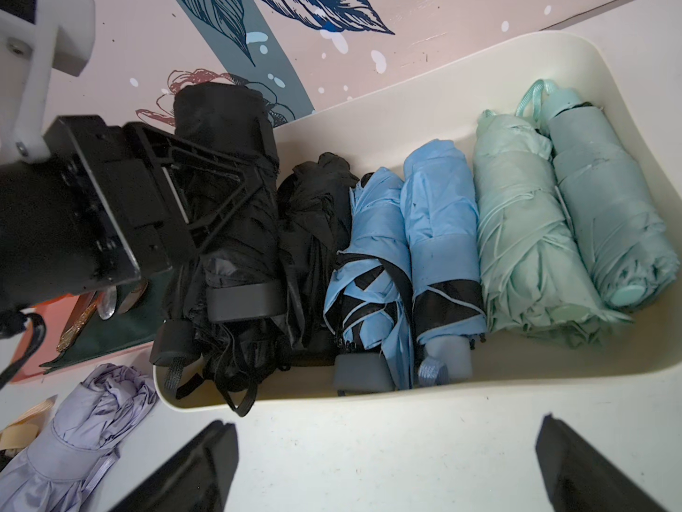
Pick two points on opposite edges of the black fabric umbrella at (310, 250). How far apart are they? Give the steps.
Physical span: about 18.1 cm
Opposite edges: (297, 365), (321, 155)
Apparent span = sqrt((321 - 297)^2 + (365 - 155)^2) = 211 px
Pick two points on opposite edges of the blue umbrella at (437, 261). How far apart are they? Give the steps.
Physical span: about 4.5 cm
Opposite edges: (412, 264), (478, 257)
Apparent span = sqrt((478 - 412)^2 + (264 - 257)^2) = 66 px
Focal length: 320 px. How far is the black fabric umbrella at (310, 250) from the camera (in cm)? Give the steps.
Distance from the camera = focal length * physical span / apparent span = 320 * 18.1 / 211 = 27.5 cm
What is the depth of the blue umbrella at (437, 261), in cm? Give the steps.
Distance from the camera = focal length * physical span / apparent span = 320 * 4.5 / 66 = 21.8 cm
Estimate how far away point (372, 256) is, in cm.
23.0
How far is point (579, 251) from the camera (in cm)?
20.5
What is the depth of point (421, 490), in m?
0.215
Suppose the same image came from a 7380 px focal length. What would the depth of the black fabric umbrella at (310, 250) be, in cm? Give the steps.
Distance from the camera = focal length * physical span / apparent span = 7380 * 18.1 / 211 = 633.1 cm
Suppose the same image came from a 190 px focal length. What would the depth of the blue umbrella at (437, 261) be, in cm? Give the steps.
Distance from the camera = focal length * physical span / apparent span = 190 * 4.5 / 66 = 13.0 cm
